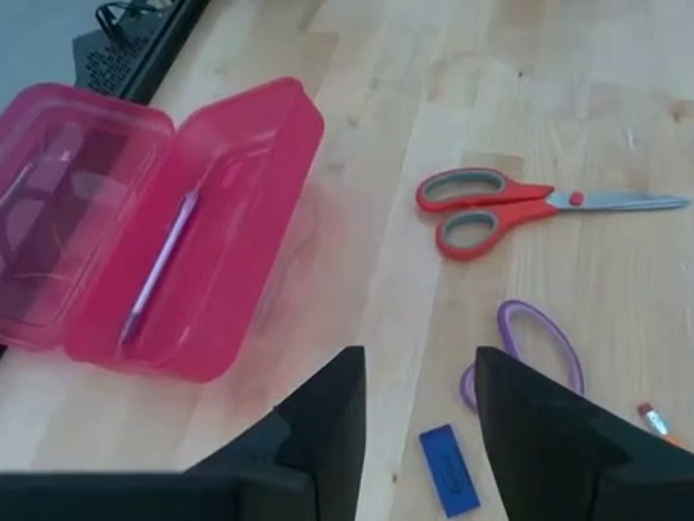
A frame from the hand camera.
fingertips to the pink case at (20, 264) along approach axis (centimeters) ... 26.2
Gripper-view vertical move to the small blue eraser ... down
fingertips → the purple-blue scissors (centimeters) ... 23.4
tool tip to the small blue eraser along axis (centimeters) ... 13.9
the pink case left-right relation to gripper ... left
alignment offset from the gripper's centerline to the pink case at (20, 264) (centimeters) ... 28.2 left, 6.0 down
